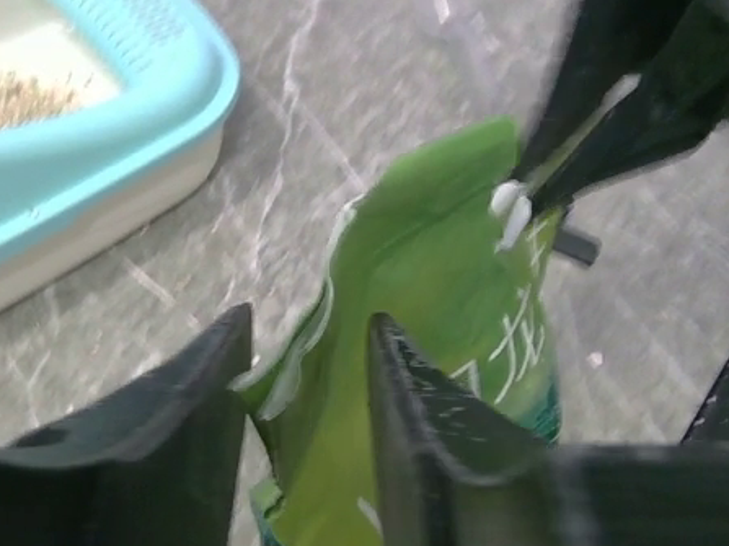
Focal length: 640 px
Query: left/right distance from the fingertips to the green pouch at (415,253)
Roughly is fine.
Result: It's 3 centimetres to the right.
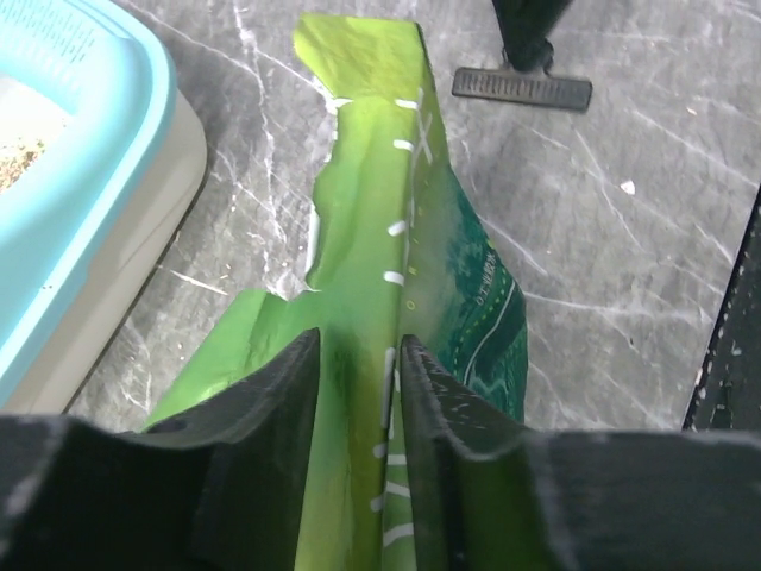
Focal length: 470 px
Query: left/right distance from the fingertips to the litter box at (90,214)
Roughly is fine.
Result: It's 19 centimetres to the left.
